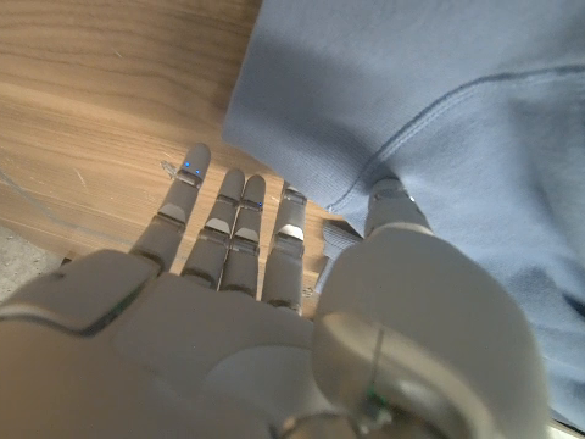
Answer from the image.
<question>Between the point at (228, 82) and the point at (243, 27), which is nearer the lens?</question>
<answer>Looks like the point at (243, 27).</answer>
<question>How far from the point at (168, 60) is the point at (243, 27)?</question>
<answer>~4.8 cm</answer>
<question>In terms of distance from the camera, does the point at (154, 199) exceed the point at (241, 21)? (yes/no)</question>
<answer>yes</answer>
